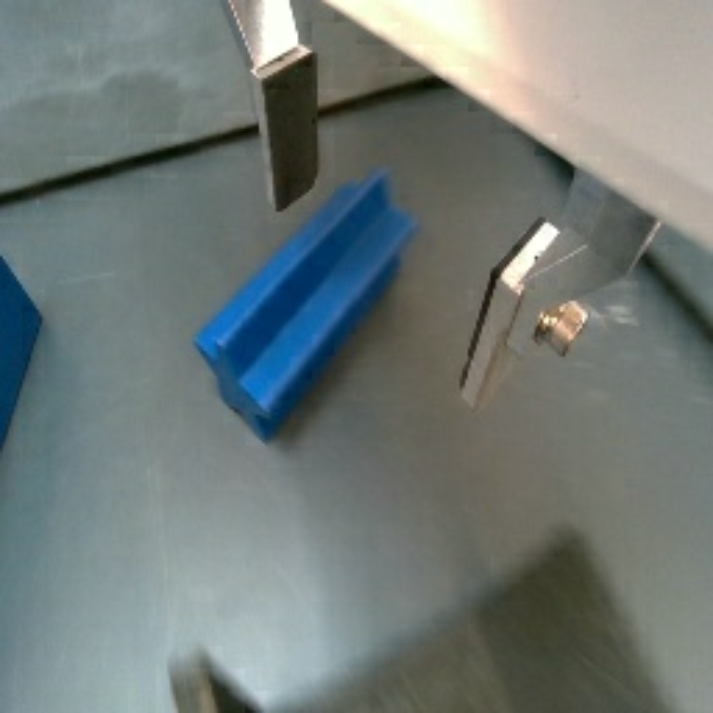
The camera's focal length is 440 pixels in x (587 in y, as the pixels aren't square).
Query: closest to cam between point [201, 43] and point [380, 477]?
Result: Point [380, 477]
Query: closest to cam between point [555, 410] and point [182, 608]?
Result: Point [182, 608]
Query: closest to cam between point [586, 594] and point [174, 112]?
Result: Point [586, 594]
Query: the depth at point [112, 402]? (in centimeters)
Result: Approximately 19.6 centimetres
Query: What's the spatial distance between point [112, 402] and point [201, 43]? (in centimeters)
Result: Approximately 18.1 centimetres
Query: How far is point [182, 608] located from point [586, 594]? (in centimeters)
Result: Approximately 13.1 centimetres
